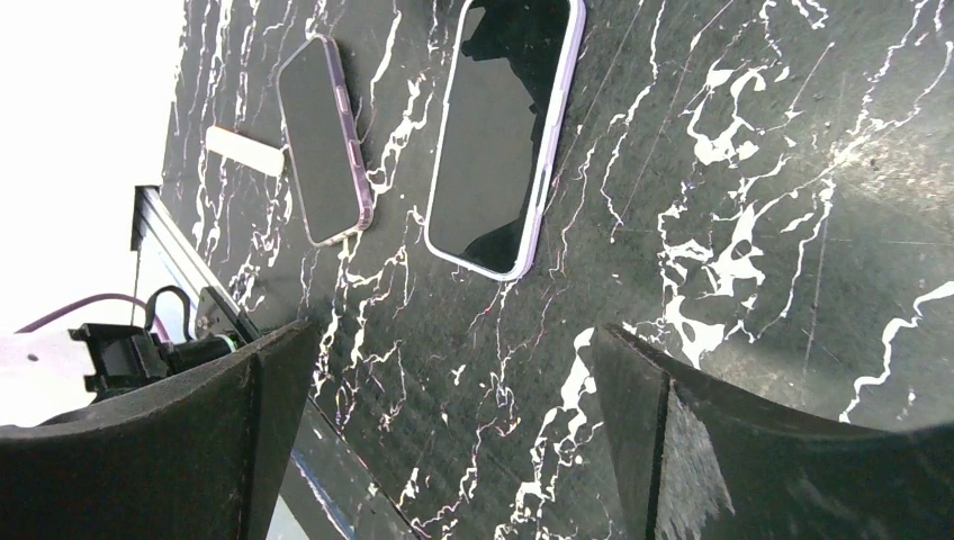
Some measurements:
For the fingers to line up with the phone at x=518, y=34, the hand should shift 31 mm right.
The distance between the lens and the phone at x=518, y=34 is 253 mm.
